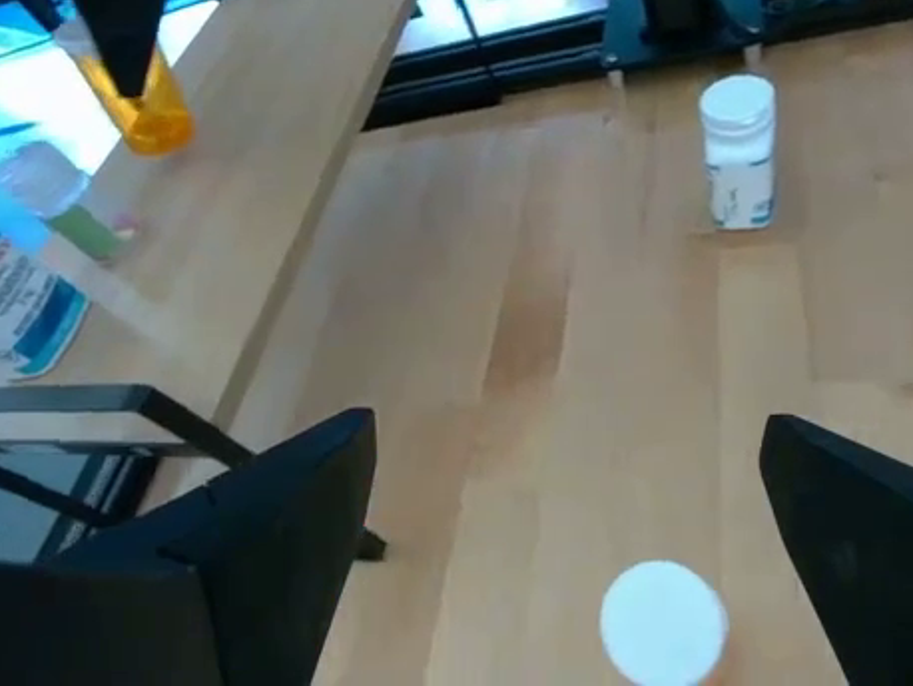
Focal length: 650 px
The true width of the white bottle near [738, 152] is 39 millimetres.
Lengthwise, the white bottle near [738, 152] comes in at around 93 millimetres.
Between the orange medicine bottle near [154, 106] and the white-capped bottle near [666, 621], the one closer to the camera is the white-capped bottle.
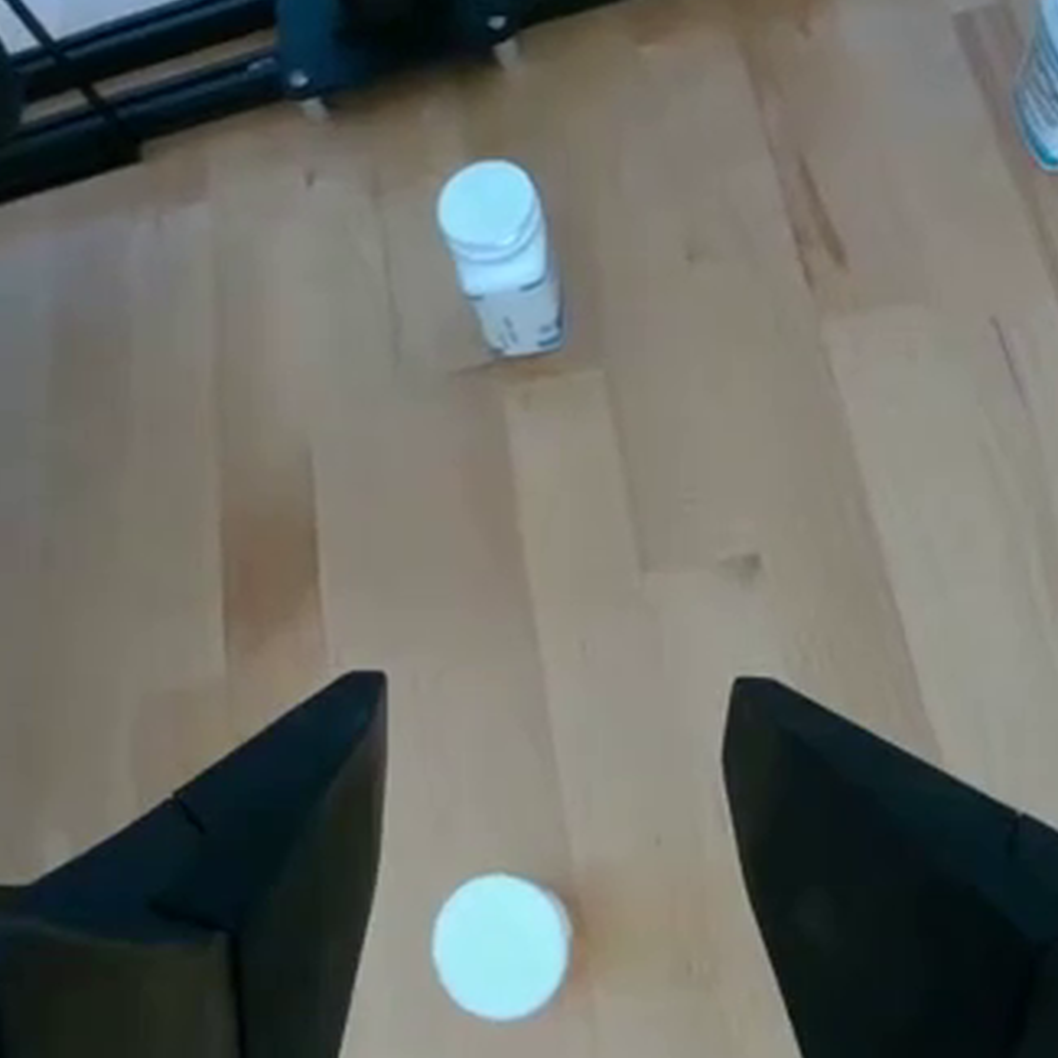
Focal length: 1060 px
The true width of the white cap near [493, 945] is 46 millimetres.
